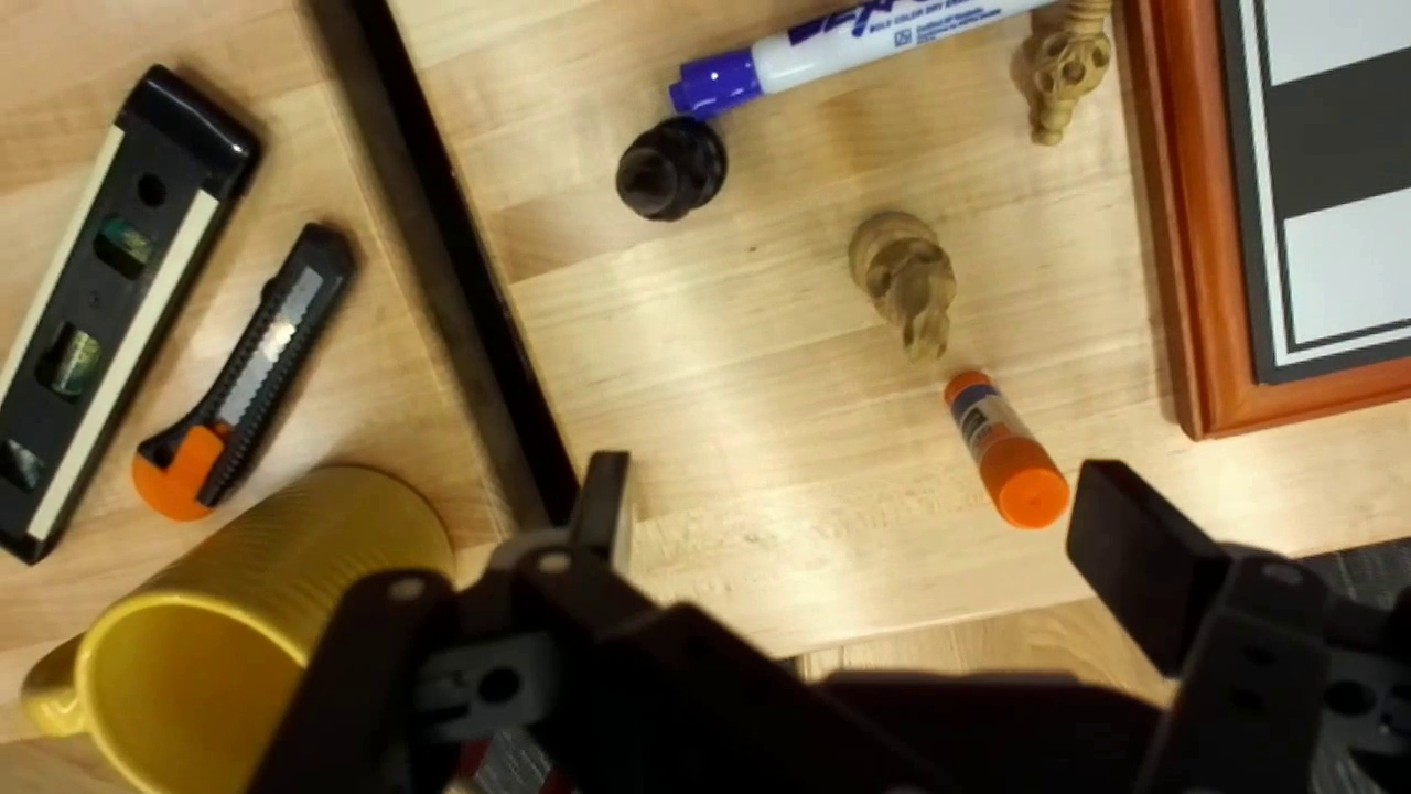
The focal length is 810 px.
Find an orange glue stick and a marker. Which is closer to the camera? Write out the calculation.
Orange glue stick: at (1026, 483), depth ≈ 21.5 cm
Marker: at (786, 64), depth ≈ 24.8 cm
Comparison: 21.5 < 24.8
Closer: orange glue stick
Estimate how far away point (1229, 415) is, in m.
0.267
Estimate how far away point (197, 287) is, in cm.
31.6
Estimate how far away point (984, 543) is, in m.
0.317
